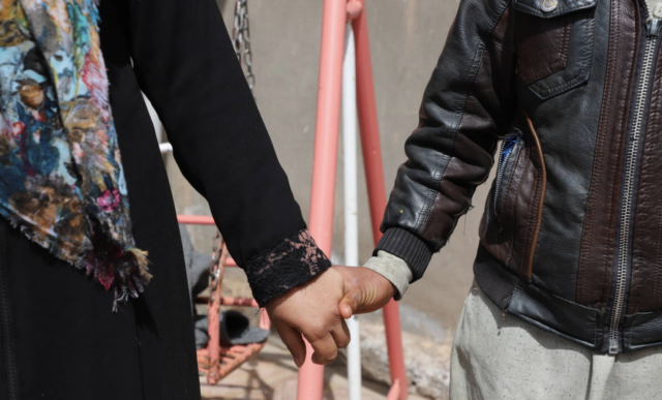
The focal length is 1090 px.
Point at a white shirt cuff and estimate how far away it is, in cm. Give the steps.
Position in the image: (391, 271)
Opposite edges: (373, 256), (409, 285)
Span in the image = √((409 - 373)² + (285 - 256)²) = 46 px
True span ≈ 5.6 cm
Depth = focal length × true span / span in the image = 1090 × 5.6 / 46 = 132.7 cm
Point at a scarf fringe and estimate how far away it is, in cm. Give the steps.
Position in the image: (100, 263)
Opposite edges: (7, 218), (148, 282)
Span in the image = √((148 - 7)² + (282 - 218)²) = 155 px
True span ≈ 15.0 cm
Depth = focal length × true span / span in the image = 1090 × 15.0 / 155 = 105.5 cm
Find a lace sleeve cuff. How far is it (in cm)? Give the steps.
Position in the image: (286, 267)
Opposite edges: (250, 287), (318, 247)
Span in the image = √((318 - 250)² + (287 - 247)²) = 79 px
True span ≈ 8.0 cm
Depth = focal length × true span / span in the image = 1090 × 8.0 / 79 = 110.4 cm
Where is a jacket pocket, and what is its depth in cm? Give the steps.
Position in the image: (515, 201)
Opposite edges: (509, 267), (523, 114)
Span in the image = √((523 - 509)² + (267 - 114)²) = 154 px
True span ≈ 17.8 cm
Depth = focal length × true span / span in the image = 1090 × 17.8 / 154 = 126.0 cm
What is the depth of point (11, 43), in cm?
98.7
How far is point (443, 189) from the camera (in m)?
1.35
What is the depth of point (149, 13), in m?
1.09
